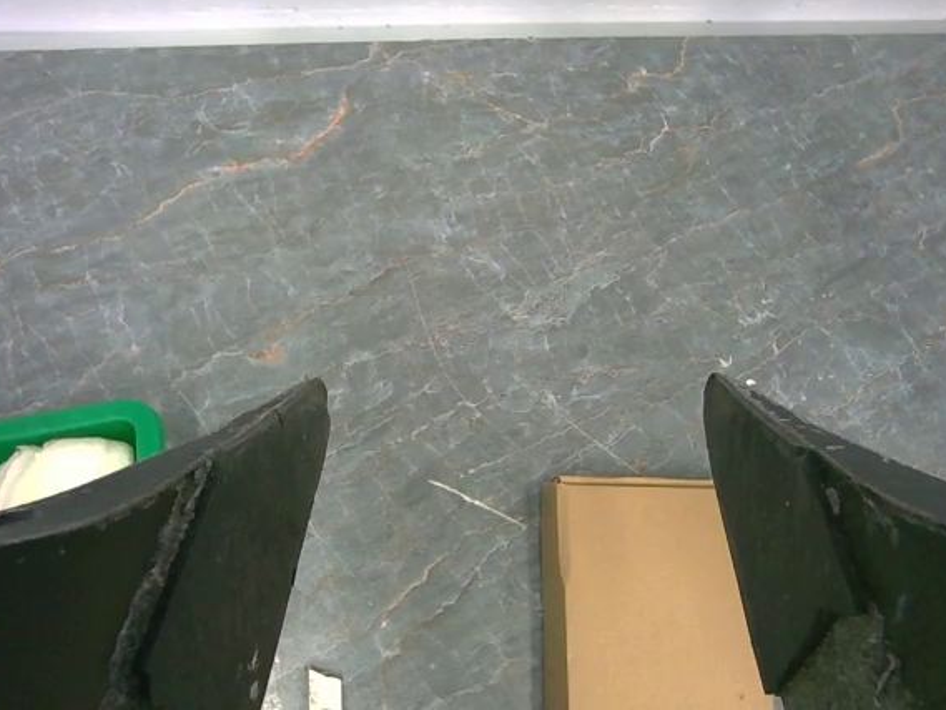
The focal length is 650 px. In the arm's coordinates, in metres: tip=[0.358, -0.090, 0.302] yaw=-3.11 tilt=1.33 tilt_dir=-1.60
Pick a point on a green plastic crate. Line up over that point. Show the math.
Green plastic crate: at (123, 419)
Where the gripper would land: (420, 546)
Gap right in the picture ≈ -0.160 m
Gap up in the picture ≈ 0.051 m
Picture right, in the arm's axes = (cos(yaw), sin(yaw)) = (cos(-3.11), sin(-3.11)) = (-1.000, -0.032)
Picture up, in the arm's axes = (-sin(yaw), cos(yaw)) = (0.032, -1.000)
Move = gap right × picture right + gap up × picture up = -0.160 × (-1.000, -0.032) + 0.051 × (0.032, -1.000) = (0.162, -0.046) m
Target = tip + move = (0.358, -0.090) + (0.162, -0.046) = (0.520, -0.136) m
Length of the move = √(0.162² + (-0.046)²) = 0.168 m
Already lined up (within 0.02 m)? 0.168 ≥ 0.02, so no
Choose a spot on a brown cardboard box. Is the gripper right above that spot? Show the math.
Brown cardboard box: at (644, 626)
Where the gripper would land: (420, 546)
Gap right in the picture ≈ 0.131 m
Gap up in the picture ≈ -0.046 m
Picture right, in the arm's axes = (cos(yaw), sin(yaw)) = (cos(-3.11), sin(-3.11)) = (-1.000, -0.032)
Picture up, in the arm's axes = (-sin(yaw), cos(yaw)) = (0.032, -1.000)
Move = gap right × picture right + gap up × picture up = 0.131 × (-1.000, -0.032) + (-0.046) × (0.032, -1.000) = (-0.132, 0.042) m
Target = tip + move = (0.358, -0.090) + (-0.132, 0.042) = (0.226, -0.048) m
Length of the move = √((-0.132)² + 0.042²) = 0.139 m
Lined up (within 0.02 m)? 0.139 ≥ 0.02, so no
